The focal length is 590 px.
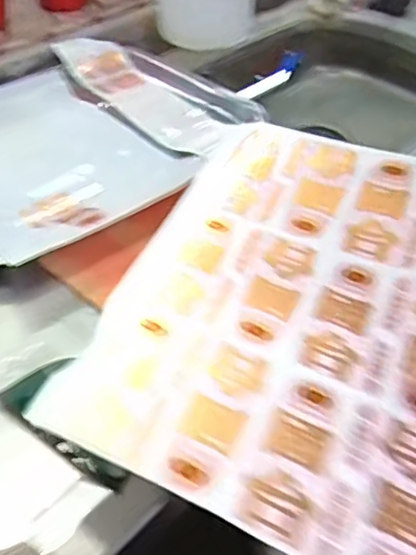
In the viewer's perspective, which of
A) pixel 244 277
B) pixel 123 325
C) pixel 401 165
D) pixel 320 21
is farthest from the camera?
pixel 320 21

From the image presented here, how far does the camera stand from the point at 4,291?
43.8 centimetres

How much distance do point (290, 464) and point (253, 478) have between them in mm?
21

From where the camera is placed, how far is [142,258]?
38.6 cm

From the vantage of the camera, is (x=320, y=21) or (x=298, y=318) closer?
(x=298, y=318)

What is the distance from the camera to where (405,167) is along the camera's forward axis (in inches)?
17.09

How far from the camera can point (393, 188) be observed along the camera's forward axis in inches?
16.81

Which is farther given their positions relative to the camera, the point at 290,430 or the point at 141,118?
the point at 141,118

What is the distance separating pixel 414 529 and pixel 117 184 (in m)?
0.35

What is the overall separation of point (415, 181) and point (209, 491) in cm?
26.3

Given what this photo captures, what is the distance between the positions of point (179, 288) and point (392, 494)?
158mm

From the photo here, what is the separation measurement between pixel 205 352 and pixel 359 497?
0.10 meters

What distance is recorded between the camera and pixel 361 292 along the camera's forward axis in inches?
15.06

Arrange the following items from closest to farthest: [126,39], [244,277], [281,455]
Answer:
[281,455]
[244,277]
[126,39]

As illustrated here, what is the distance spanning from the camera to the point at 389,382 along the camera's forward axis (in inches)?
13.56

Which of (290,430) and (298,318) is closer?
(290,430)

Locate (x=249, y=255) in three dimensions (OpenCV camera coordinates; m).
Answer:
(0.028, -0.015, 0.397)

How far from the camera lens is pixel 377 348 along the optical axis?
359 mm

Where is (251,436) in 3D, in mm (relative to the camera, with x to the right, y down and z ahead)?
(21, 80, 308)

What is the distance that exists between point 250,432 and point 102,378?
0.08m

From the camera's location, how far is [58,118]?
0.62 m

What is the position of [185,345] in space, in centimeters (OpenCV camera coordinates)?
(-1.3, 3.8, 34.5)

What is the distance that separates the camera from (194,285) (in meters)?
0.37
